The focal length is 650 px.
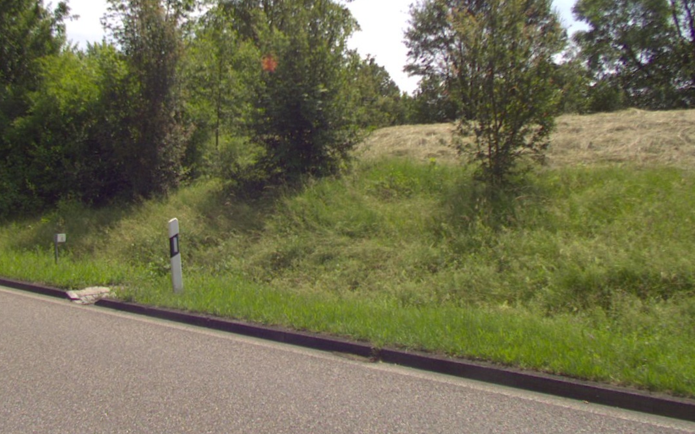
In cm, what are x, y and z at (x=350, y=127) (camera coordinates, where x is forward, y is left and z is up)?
(1353, -3, 180)

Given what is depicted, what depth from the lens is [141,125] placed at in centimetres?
1478

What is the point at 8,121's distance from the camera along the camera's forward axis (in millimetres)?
18103

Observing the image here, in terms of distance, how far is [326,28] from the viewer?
13442 mm

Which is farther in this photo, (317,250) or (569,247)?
(317,250)

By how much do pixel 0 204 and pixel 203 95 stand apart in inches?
251

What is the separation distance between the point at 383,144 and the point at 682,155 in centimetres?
654

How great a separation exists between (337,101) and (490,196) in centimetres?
383

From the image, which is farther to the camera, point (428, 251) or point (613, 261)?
point (428, 251)

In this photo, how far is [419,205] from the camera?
420 inches

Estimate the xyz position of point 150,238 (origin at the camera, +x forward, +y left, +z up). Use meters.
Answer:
(11.09, 3.45, -0.38)

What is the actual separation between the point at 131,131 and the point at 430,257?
914 cm

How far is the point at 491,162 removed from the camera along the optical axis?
37.7 feet

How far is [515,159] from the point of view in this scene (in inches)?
434

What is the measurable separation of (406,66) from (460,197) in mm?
26089

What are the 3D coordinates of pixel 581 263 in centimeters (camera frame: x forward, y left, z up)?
(811, -263, -49)

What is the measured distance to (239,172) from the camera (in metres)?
13.6

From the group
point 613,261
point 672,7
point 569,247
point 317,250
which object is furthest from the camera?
point 672,7

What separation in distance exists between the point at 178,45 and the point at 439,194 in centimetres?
747

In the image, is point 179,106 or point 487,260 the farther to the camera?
point 179,106

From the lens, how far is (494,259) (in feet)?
28.7

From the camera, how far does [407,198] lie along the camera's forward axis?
1127 cm

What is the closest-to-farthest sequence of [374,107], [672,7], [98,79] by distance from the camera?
[374,107] → [98,79] → [672,7]
